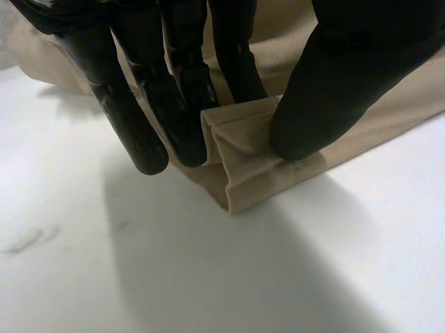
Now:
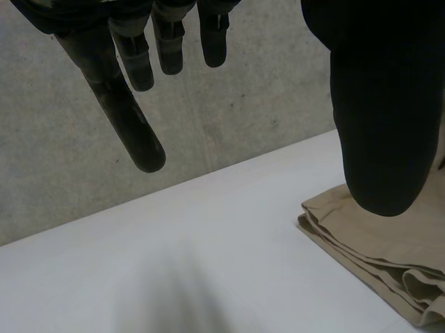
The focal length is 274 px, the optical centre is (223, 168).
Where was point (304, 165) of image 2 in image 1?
out of view
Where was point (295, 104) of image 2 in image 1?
out of view
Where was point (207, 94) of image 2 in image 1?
out of view
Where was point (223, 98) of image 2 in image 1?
out of view
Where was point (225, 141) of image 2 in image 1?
out of view
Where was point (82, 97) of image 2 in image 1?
out of view
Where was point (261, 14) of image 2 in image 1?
out of view
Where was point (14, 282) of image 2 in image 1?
out of view
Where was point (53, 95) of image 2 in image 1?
out of view
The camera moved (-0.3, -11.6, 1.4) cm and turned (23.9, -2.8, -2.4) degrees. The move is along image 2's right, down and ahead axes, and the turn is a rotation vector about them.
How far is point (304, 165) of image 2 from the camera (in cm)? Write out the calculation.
Same point in image 1: out of view, so can't triangulate
Estimated depth ≈ 61.4 cm
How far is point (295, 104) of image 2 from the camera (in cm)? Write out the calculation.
Same point in image 1: out of view, so can't triangulate
Estimated depth ≈ 77.0 cm
